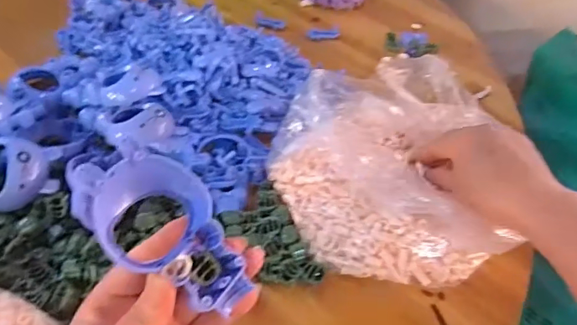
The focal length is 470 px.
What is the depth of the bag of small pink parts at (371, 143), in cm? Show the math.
Edges: (302, 237), (523, 238)
Physical span ≈ 18.6 cm
Span in the image = √((523 − 302)² + (238 − 237)²) = 221 px
Distance = focal length × physical span / span in the image = 470 × 18.6 / 221 = 39.6 cm
